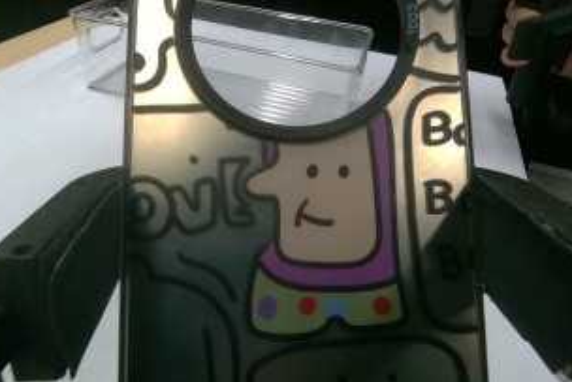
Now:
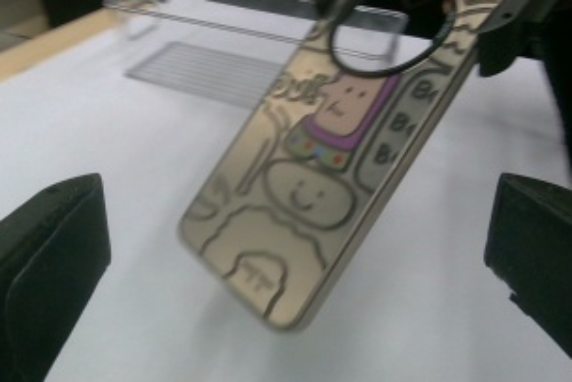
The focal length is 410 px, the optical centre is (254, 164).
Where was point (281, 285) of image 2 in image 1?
hidden
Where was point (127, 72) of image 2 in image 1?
[90, 84]
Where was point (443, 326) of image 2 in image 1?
hidden
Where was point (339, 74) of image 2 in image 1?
moved
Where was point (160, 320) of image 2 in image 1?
hidden
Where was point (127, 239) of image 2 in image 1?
hidden
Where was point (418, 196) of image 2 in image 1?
hidden
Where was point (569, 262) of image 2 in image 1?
on the gripper
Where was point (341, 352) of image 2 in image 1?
hidden
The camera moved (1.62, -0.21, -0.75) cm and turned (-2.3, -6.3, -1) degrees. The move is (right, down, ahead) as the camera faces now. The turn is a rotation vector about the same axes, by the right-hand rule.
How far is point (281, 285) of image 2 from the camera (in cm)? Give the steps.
In image 1: hidden, so can't triangulate
Estimated depth ≈ 15.2 cm
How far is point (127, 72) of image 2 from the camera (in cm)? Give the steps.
In image 1: (90, 84)
Lens distortion: small
With the camera's turn undone = (90, 84) rotated by (2.3, 6.3, 1) degrees = (141, 68)
Parallax in x = 141 − 127 = 14 px
Pixels from centre = 141 − 254 = -113 px
Depth = (focal length × move right − pixels from centre × move ahead) / parallax = (410 × 1.62 − (-113) × (-0.75)) / 14 = (664.2 − 84.75) / 14 = 579.45 / 14 = 41.4 cm
